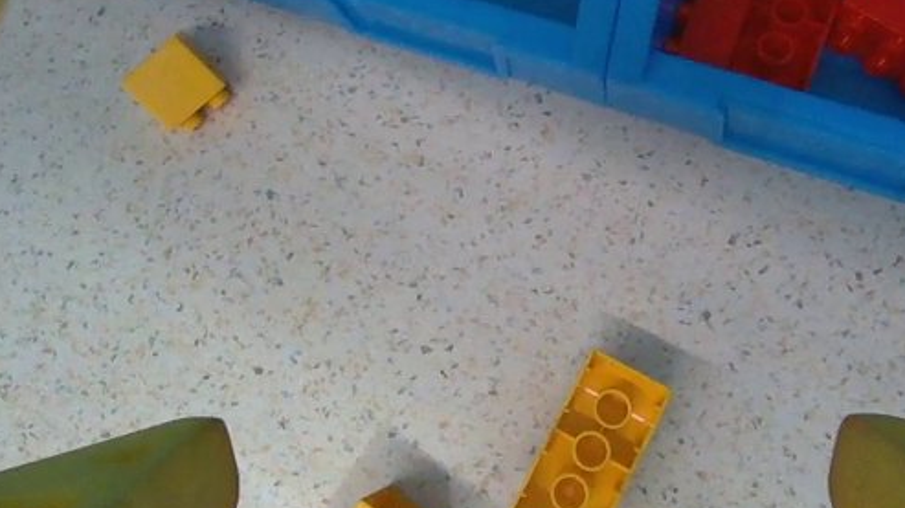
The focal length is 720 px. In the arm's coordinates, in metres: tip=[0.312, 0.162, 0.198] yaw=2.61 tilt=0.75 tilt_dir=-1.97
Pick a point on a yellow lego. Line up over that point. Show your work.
Yellow lego: at (580, 474)
Where the gripper would land: (588, 417)
Gap right in the image ≈ -0.003 m
Gap up in the image ≈ -0.019 m
Image right, in the arm's axes = (cos(yaw), sin(yaw)) = (cos(2.61), sin(2.61)) = (-0.862, 0.507)
Image up, in the arm's axes = (-sin(yaw), cos(yaw)) = (-0.507, -0.862)
Move = gap right × image right + gap up × image up = -0.003 × (-0.862, 0.507) + (-0.019) × (-0.507, -0.862) = (0.012, 0.015) m
Target = tip + move = (0.312, 0.162) + (0.012, 0.015) = (0.324, 0.177) m
Distance to move = √(0.012² + 0.015²) = 0.019 m
Lined up to begin with (within 0.02 m)? 0.019 < 0.02, so yes
